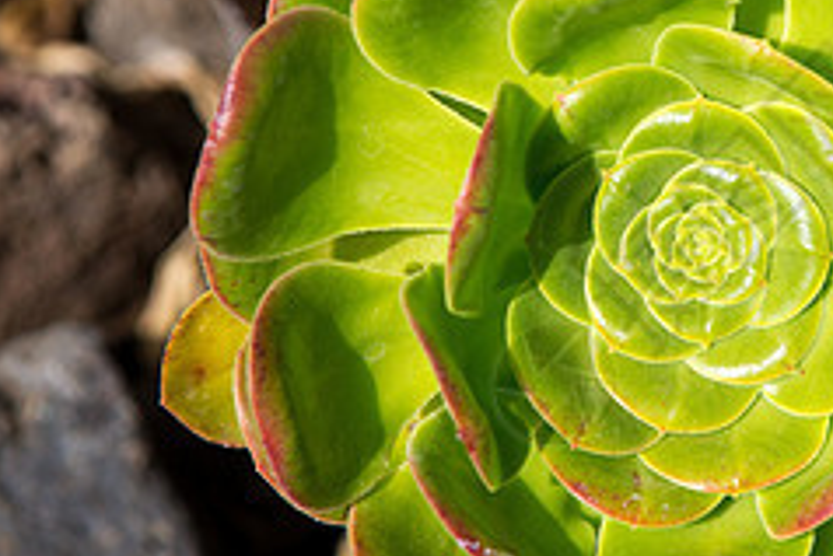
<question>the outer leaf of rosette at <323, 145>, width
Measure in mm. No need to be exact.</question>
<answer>~42 millimeters</answer>
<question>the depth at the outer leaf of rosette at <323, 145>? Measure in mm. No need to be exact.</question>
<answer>~424 millimeters</answer>
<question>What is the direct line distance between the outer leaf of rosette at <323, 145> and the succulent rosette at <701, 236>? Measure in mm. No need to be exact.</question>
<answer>~75 millimeters</answer>
